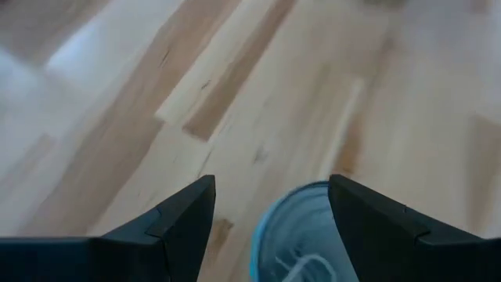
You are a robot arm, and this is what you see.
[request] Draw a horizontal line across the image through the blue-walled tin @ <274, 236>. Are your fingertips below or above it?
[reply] The fingertips appear above the blue-walled tin @ <274, 236> in the image.
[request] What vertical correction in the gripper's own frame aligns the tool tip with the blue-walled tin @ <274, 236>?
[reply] You'd move 54 millimeters down.
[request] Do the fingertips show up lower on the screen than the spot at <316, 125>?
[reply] Yes.
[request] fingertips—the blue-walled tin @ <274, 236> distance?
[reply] Something like 63 millimeters.
